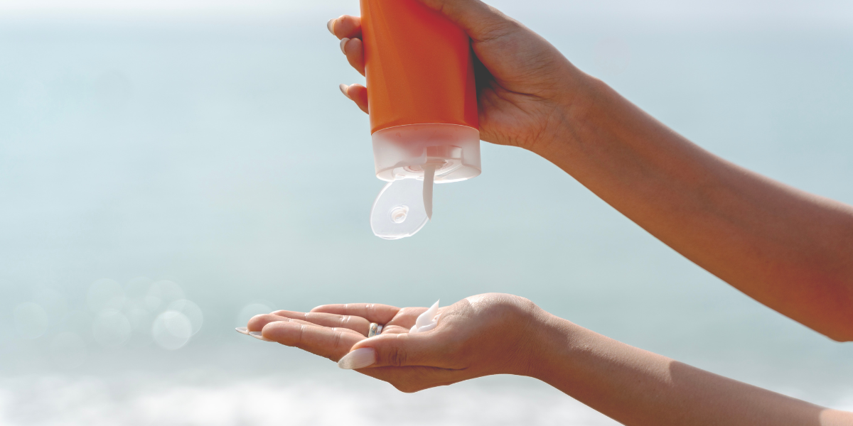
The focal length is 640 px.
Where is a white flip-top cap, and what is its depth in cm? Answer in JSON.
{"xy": [416, 169], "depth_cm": 36.4}
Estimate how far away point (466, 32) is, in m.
0.37
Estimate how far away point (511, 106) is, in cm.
41.2
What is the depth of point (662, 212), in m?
0.40
